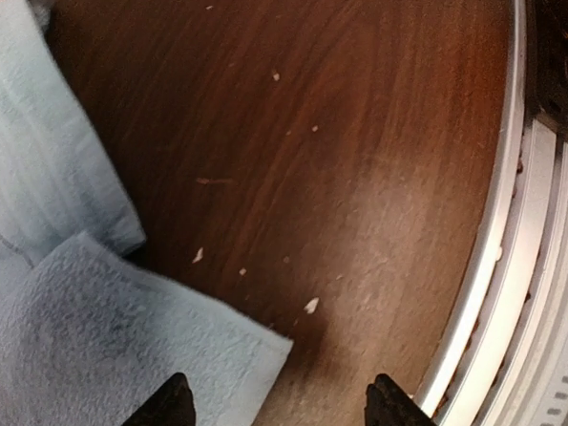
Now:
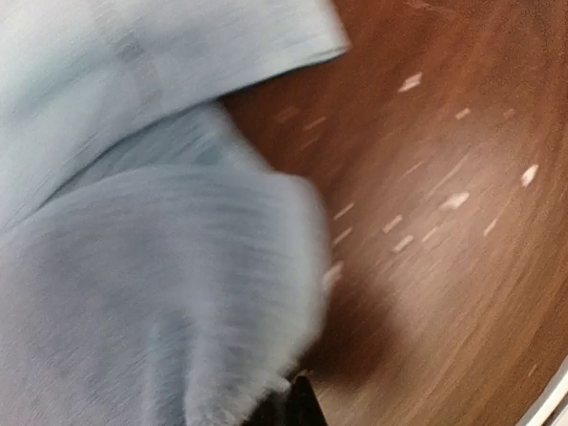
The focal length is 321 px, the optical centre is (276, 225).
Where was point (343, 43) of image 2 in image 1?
[144, 235]
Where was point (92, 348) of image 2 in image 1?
out of view
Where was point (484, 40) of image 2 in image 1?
[266, 199]
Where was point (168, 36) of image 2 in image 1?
[29, 246]
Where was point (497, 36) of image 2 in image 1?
[281, 190]
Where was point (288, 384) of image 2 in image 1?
on the gripper
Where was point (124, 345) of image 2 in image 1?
out of view
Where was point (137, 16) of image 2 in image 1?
[7, 227]
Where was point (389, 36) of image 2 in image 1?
[179, 221]
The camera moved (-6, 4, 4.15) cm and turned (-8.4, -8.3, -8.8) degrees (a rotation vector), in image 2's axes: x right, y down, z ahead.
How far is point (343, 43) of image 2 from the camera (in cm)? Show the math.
Same point in image 1: (144, 235)
Lens distortion: too large to triangulate
Estimated depth ≈ 9.8 cm
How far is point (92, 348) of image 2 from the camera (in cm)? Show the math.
Same point in image 1: out of view, so can't triangulate
Estimated depth ≈ 11.0 cm
